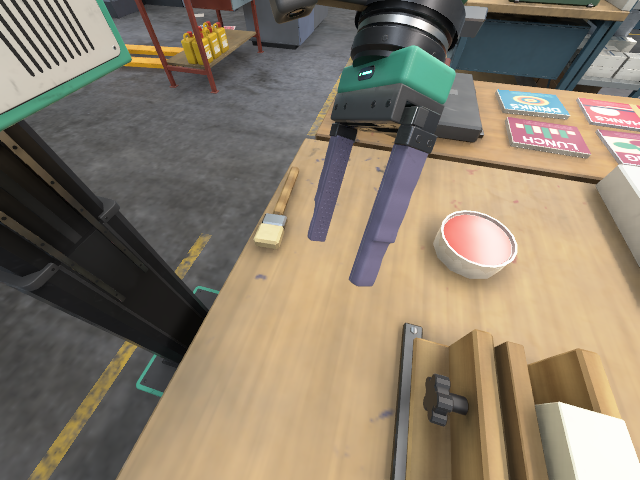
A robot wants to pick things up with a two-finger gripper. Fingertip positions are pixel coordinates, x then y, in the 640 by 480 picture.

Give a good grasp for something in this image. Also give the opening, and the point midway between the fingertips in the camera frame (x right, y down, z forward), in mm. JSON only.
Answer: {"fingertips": [[273, 203], [293, 206]], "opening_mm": 39, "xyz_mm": [-69, -66, 482]}

